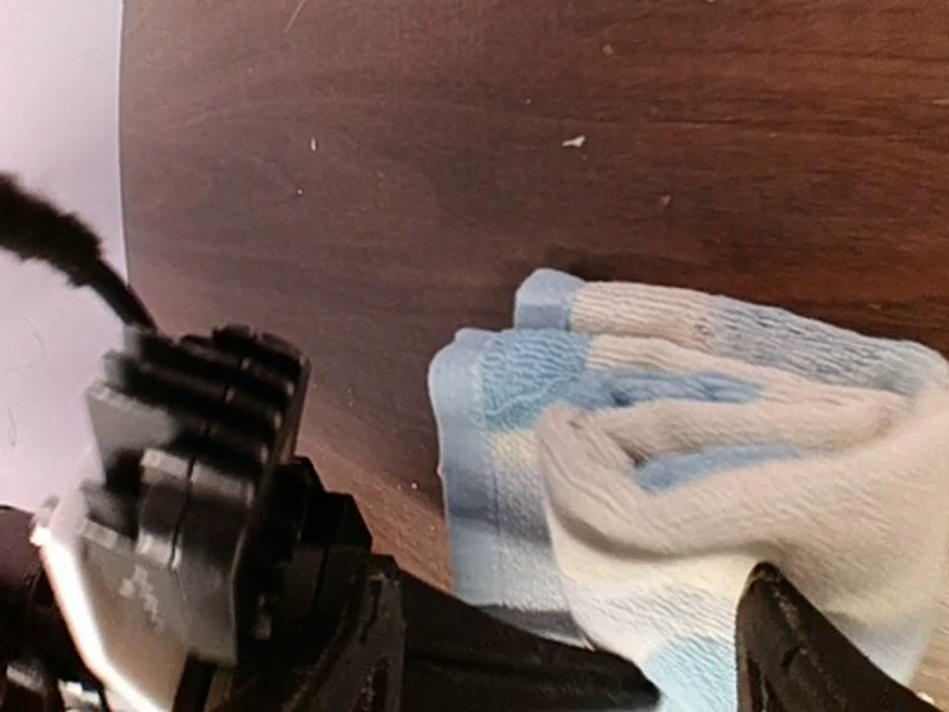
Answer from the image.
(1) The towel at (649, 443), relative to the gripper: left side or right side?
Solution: Should be right.
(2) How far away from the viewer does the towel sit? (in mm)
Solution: Roughly 109mm from the viewpoint.
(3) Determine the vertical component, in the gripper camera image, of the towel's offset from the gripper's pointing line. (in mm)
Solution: Move 15mm up.
